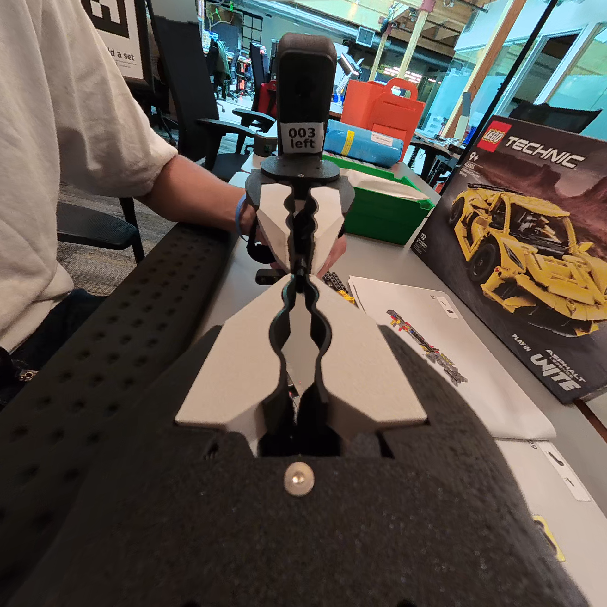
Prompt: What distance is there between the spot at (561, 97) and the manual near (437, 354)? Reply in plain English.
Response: The segment joining the spot at (561, 97) and the manual near (437, 354) has a length of 629.1 cm.

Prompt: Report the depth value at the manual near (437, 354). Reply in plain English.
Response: From the viewpoint of this photo, the manual near (437, 354) is 34.0 cm away.

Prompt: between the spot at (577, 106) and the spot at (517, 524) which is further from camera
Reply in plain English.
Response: Between the spot at (577, 106) and the spot at (517, 524), the one lying at greater depth is the spot at (577, 106).

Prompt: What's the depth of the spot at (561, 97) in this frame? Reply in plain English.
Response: The camera's distance to the spot at (561, 97) comes out to 401.0 cm.

